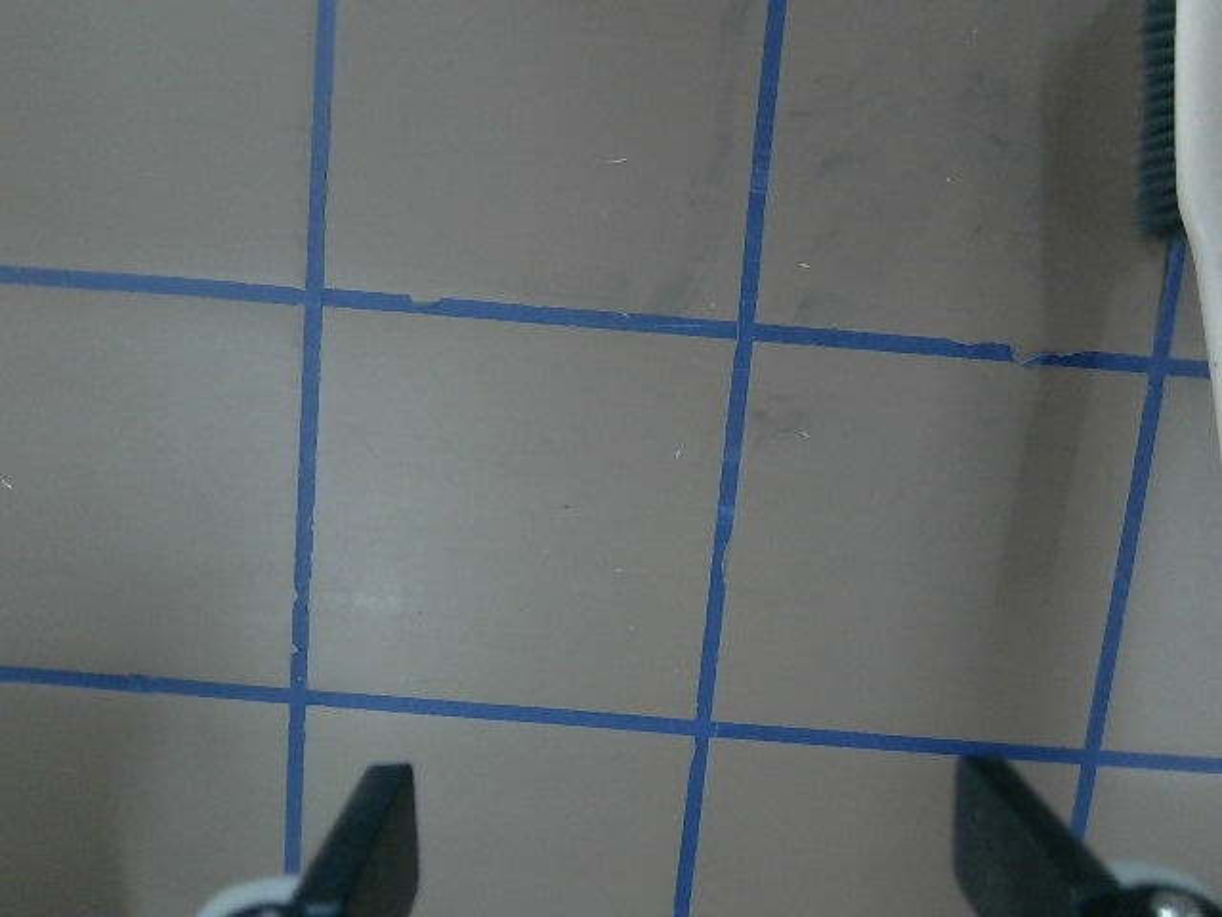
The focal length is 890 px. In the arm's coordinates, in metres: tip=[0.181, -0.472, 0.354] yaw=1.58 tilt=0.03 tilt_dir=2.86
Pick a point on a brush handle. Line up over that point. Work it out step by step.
Brush handle: pixel (1194, 115)
Spot straight below the gripper: (636, 512)
Offset right in the picture ≈ 0.277 m
Offset up in the picture ≈ 0.200 m
Picture right, in the arm's axes = (cos(yaw), sin(yaw)) = (cos(1.58), sin(1.58)) = (-0.009, 1.000)
Picture up, in the arm's axes = (-sin(yaw), cos(yaw)) = (-1.000, -0.009)
Move = offset right × picture right + offset up × picture up = 0.277 × (-0.009, 1.000) + 0.200 × (-1.000, -0.009) = (-0.202, 0.275) m
Goal = tip + move = (0.181, -0.472) + (-0.202, 0.275) = (-0.021, -0.197) m
Distance to move = √((-0.202)² + 0.275²) = 0.341 m
Lined up to begin with (within 0.02 m)? 0.341 ≥ 0.02, so no
